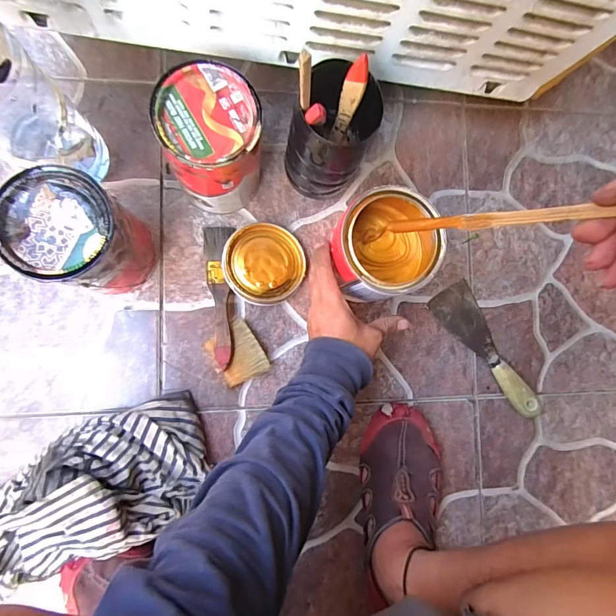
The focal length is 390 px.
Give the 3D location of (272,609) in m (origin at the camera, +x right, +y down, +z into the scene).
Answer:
(-0.021, 0.177, 0.229)

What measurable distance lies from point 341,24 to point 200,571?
17.43 inches

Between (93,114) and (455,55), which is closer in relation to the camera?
(455,55)

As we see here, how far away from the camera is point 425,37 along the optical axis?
1.243 ft

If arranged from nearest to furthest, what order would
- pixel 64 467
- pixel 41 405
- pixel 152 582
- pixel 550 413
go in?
pixel 152 582 → pixel 64 467 → pixel 41 405 → pixel 550 413

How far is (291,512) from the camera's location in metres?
0.266

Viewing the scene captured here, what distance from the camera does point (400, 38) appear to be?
37.8cm

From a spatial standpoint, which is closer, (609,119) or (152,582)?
(152,582)

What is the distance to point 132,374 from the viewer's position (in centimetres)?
46.5

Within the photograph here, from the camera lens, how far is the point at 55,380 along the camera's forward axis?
45.7 cm

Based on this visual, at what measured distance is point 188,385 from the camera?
473 millimetres

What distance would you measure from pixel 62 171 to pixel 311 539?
48.0cm

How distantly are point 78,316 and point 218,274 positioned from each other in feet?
0.565

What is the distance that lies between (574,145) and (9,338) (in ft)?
2.594

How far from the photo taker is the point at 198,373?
475mm

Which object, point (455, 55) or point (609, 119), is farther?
point (609, 119)

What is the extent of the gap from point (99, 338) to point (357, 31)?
42.8 centimetres

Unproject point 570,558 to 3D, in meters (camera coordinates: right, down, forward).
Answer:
(0.160, 0.153, 0.237)

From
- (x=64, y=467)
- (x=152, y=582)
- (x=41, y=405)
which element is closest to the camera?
(x=152, y=582)

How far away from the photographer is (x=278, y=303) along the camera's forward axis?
0.487 m

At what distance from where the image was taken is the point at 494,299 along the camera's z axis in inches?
20.89

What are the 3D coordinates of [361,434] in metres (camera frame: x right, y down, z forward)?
(0.067, 0.159, 0.492)

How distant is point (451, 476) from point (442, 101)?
0.505 m
